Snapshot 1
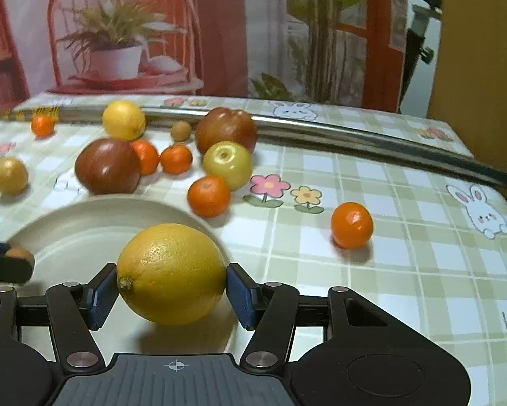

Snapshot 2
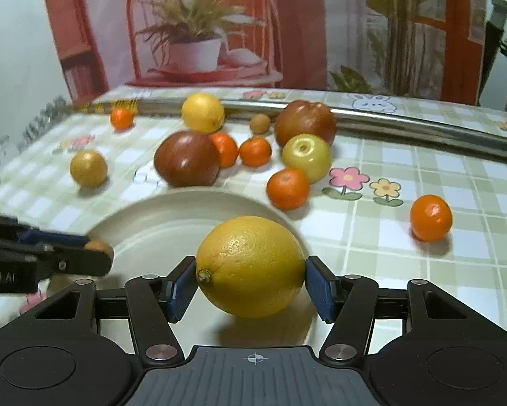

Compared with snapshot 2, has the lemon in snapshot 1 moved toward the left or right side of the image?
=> left
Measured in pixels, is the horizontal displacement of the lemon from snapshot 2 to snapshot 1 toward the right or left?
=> left
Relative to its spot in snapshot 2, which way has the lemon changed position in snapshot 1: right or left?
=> left
